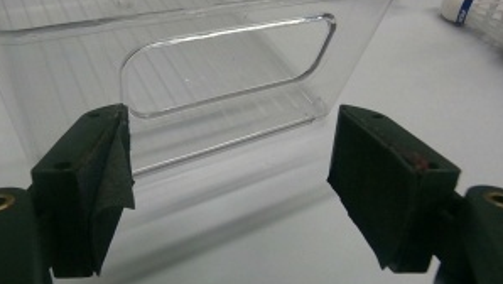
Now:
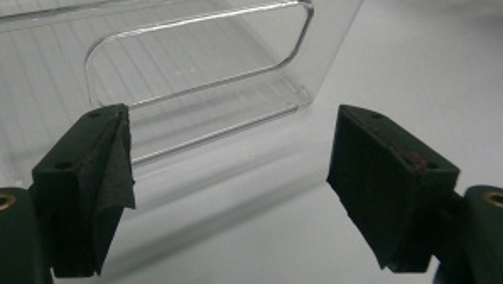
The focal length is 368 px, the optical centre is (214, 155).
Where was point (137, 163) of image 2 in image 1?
[157, 168]
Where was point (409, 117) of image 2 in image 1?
[423, 132]
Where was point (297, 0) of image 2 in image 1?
[321, 16]
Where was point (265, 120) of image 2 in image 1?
[282, 130]
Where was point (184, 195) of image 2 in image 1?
[203, 200]
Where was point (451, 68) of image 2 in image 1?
[466, 85]
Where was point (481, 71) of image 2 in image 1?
[496, 89]
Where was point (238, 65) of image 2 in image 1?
[257, 75]
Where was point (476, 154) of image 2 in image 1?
[490, 171]
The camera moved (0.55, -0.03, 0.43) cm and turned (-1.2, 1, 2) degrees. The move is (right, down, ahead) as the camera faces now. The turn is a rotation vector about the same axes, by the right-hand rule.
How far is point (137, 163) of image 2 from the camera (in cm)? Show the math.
Same point in image 1: (157, 168)
Lens distortion: small
Corrected for the turn = (157, 168) rotated by (1.2, -1, -2) degrees = (151, 162)
Shift in x = 151 - 137 = 14 px
Pixels from centre = 151 - 214 = -63 px
Depth = (focal length * move right - pixels from centre * move ahead) / shift = (368 * 0.55 - (-63) * 0.43) / 14 = (202.4 - (-27.09)) / 14 = 229.49 / 14 = 16.4 cm
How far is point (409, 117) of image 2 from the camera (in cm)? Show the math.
Same point in image 1: (423, 132)
Lens distortion: small
Corrected for the turn = (423, 132) rotated by (1.2, -1, -2) degrees = (414, 117)
Shift in x = 414 - 409 = 5 px, too small to triangulate
Estimated depth ~ 21.0 cm
